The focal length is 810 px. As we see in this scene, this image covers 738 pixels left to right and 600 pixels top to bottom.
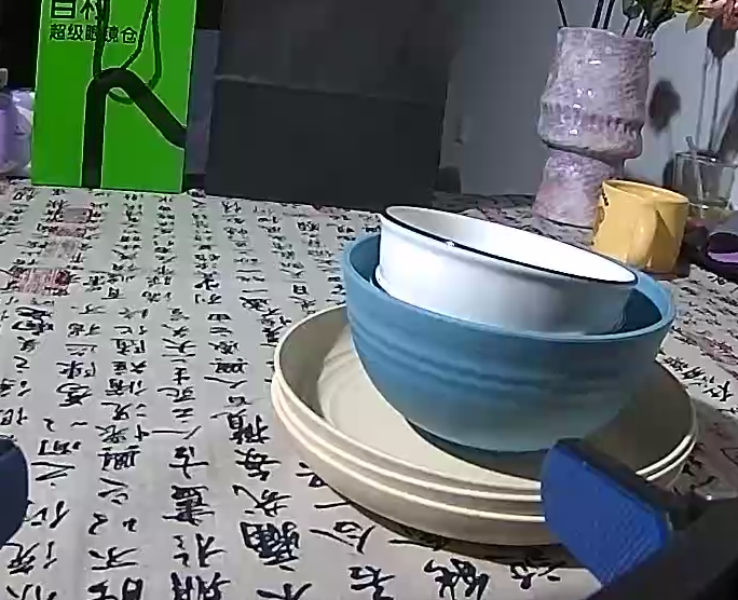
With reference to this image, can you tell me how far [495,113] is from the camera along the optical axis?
2206 millimetres

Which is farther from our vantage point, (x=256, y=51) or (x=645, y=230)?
(x=256, y=51)

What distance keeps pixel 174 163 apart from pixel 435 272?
2.075ft

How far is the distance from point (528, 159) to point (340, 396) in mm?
1702

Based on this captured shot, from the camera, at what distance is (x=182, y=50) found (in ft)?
2.784

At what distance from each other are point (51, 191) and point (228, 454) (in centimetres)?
57.2

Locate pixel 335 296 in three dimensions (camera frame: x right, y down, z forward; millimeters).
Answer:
(-26, -3, 617)

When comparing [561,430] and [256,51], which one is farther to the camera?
[256,51]

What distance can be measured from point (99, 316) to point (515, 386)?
0.306 metres

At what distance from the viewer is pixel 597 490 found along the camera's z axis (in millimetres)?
124

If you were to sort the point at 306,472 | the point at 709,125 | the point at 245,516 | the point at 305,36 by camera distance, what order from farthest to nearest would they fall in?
the point at 709,125 → the point at 305,36 → the point at 306,472 → the point at 245,516

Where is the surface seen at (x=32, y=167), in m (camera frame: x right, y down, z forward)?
(-0.378, -0.148, 0.848)

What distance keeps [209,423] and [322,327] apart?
0.268 feet

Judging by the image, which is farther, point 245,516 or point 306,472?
point 306,472

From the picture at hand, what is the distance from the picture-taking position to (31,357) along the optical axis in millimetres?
433

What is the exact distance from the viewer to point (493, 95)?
221.2 centimetres

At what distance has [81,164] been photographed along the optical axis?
0.859 meters

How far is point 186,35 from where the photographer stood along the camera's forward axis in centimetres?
84.5

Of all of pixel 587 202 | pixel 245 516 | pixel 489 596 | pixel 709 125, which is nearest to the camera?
pixel 489 596

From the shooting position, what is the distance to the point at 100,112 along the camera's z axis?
0.848 m

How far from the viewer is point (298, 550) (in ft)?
0.989

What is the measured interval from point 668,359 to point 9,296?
469 mm

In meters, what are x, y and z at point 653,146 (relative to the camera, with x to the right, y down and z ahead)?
(0.548, -0.285, 1.459)
